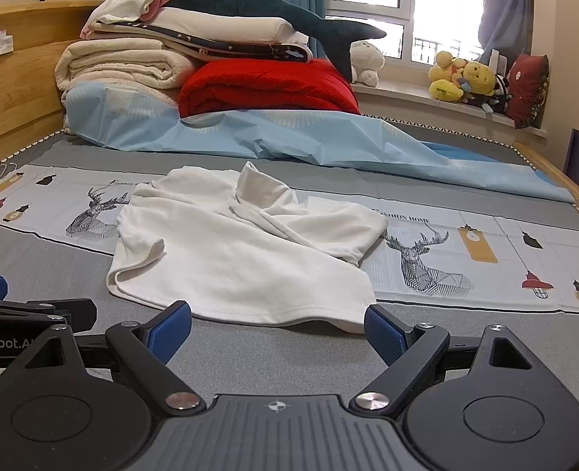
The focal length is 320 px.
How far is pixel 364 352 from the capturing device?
35.3cm

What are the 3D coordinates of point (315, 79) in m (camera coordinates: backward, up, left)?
(-0.884, 0.467, -0.079)

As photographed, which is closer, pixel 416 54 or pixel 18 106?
pixel 18 106

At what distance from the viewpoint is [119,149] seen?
0.934 meters

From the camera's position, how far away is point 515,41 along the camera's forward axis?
53.10 inches

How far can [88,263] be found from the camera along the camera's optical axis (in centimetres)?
45.7

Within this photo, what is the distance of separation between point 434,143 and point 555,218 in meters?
0.511

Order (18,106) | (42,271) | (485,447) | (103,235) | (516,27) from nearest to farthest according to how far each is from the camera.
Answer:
(485,447) → (42,271) → (103,235) → (18,106) → (516,27)

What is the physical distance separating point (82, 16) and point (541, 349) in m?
1.917

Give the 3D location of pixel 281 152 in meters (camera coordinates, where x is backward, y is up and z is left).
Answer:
(-0.864, 0.226, 0.020)

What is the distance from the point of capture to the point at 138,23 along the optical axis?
897 millimetres

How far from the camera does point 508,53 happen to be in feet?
4.529

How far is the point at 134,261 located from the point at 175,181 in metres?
0.256

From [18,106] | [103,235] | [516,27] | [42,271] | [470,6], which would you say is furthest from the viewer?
[470,6]

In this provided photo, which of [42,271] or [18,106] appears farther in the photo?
[18,106]

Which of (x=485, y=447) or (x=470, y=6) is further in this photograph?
(x=470, y=6)

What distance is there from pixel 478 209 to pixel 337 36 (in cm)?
72.2

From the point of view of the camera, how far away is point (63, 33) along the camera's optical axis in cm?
95.4

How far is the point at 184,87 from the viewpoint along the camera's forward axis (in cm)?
91.0

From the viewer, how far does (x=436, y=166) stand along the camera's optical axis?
865mm

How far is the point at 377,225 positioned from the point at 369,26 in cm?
75.4

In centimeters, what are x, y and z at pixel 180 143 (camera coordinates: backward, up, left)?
(-92.2, 28.2, 33.2)

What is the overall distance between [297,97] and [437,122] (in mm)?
799
